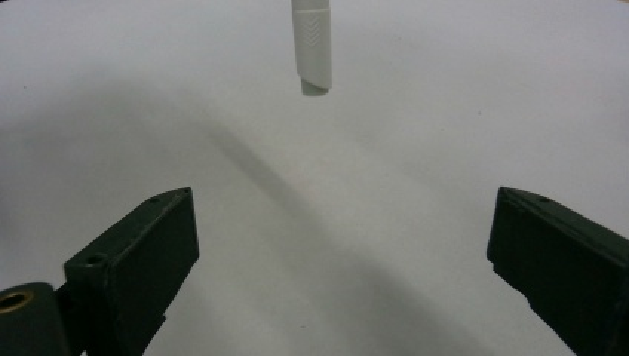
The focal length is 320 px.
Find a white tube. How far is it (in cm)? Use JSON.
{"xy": [309, 57], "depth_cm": 10.9}
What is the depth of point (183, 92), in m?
0.24
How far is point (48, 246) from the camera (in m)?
0.16
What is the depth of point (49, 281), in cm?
14.9
